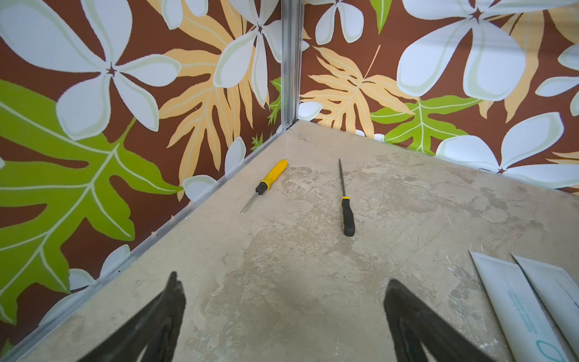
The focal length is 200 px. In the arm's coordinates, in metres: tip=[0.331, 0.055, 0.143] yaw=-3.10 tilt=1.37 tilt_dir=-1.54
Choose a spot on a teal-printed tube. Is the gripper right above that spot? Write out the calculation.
Teal-printed tube: at (516, 307)
Going straight down, the gripper lands: below the picture
Offset right in the picture ≈ 0.233 m
Offset up in the picture ≈ 0.039 m
Picture right, in the arm's axes = (cos(yaw), sin(yaw)) = (cos(-3.10), sin(-3.10)) = (-0.999, -0.042)
Picture up, in the arm's axes = (-sin(yaw), cos(yaw)) = (0.042, -0.999)
Move = offset right × picture right + offset up × picture up = 0.233 × (-0.999, -0.042) + 0.039 × (0.042, -0.999) = (-0.231, -0.049) m
New position = tip + move = (0.331, 0.055) + (-0.231, -0.049) = (0.100, 0.006) m
Length of the move = √((-0.231)² + (-0.049)²) = 0.236 m
Lined up (within 0.02 m)? 0.236 ≥ 0.02, so no
